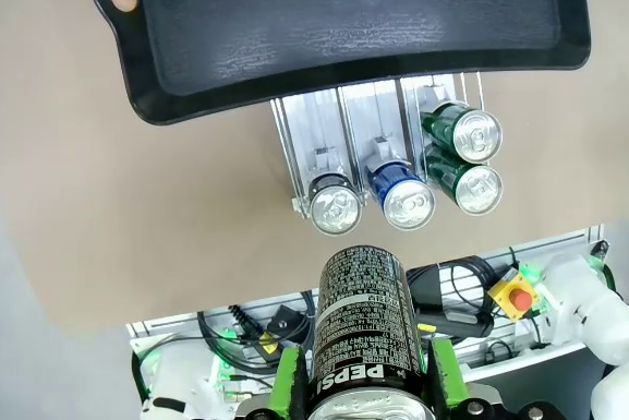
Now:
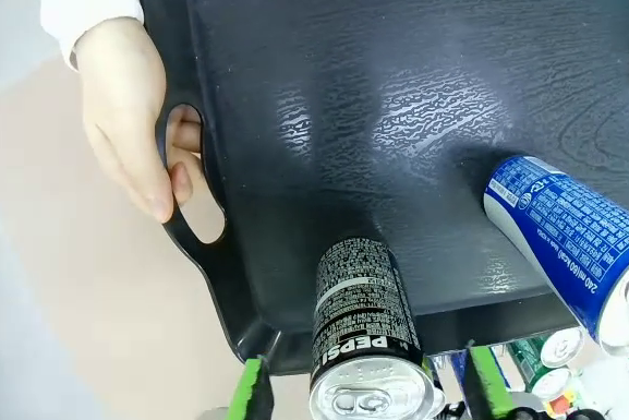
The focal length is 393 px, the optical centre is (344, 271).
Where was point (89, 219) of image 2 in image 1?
[48, 87]
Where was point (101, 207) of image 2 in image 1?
[59, 74]
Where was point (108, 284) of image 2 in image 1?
[56, 149]
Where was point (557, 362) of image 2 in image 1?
[479, 159]
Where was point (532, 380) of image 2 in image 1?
[455, 184]
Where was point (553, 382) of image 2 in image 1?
[479, 187]
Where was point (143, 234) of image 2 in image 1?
[90, 92]
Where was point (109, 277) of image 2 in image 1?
[57, 142]
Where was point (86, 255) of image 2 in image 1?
[41, 123]
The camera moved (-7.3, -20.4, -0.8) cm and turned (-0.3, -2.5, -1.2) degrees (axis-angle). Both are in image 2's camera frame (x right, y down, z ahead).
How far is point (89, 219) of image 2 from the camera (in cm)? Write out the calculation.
In image 1: (48, 87)
Lens distortion: too large to triangulate
Depth by eye ≈ 42.2 cm
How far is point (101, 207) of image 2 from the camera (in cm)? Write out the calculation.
In image 1: (59, 74)
Lens distortion: too large to triangulate
Depth by eye ≈ 41.6 cm
